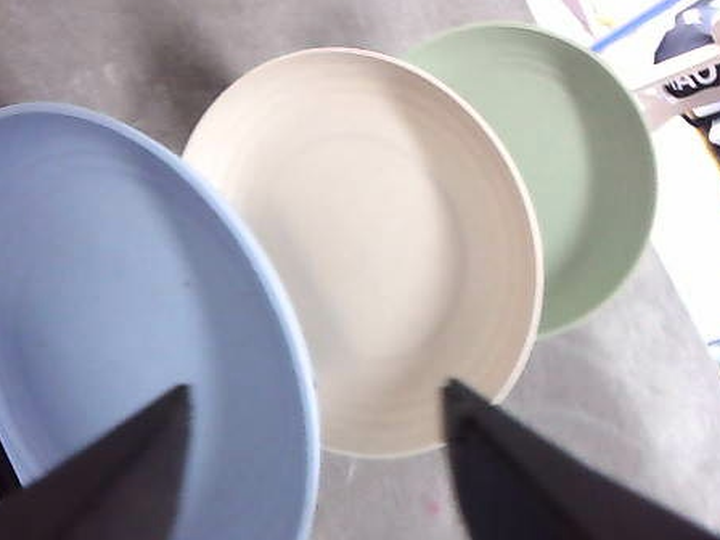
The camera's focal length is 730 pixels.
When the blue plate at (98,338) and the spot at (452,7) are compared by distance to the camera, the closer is the blue plate at (98,338).
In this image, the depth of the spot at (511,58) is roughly 448 mm.
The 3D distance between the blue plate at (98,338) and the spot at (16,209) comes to 57 mm.
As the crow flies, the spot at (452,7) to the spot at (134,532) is 703 mm.
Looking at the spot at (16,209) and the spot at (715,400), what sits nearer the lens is the spot at (16,209).
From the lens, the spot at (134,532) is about 100 mm away.
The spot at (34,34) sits 416 mm from the camera.
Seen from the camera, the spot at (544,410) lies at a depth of 606 mm.
